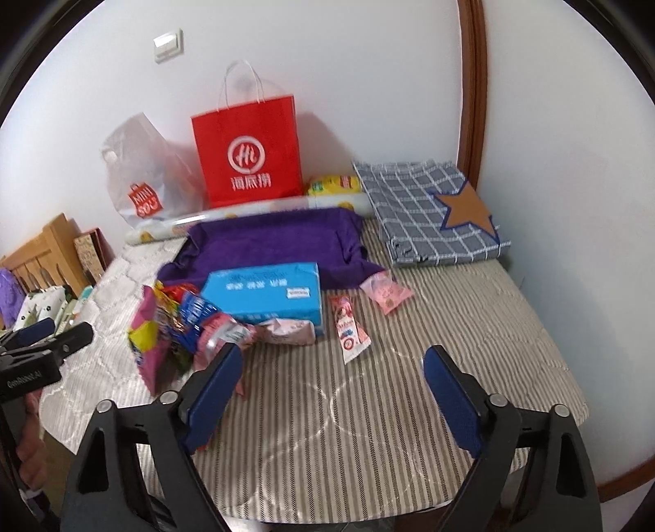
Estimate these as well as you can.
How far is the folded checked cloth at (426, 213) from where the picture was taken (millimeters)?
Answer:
Roughly 478 mm.
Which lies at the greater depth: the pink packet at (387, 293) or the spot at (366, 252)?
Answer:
The spot at (366, 252) is further.
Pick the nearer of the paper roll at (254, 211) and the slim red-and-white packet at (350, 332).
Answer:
That's the slim red-and-white packet.
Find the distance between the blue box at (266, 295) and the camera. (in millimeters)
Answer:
Roughly 289 mm.
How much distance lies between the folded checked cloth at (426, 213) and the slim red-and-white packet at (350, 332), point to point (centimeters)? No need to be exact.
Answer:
Somewhere around 32 cm.
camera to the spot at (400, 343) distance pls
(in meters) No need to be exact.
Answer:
I'd say 0.30 m.
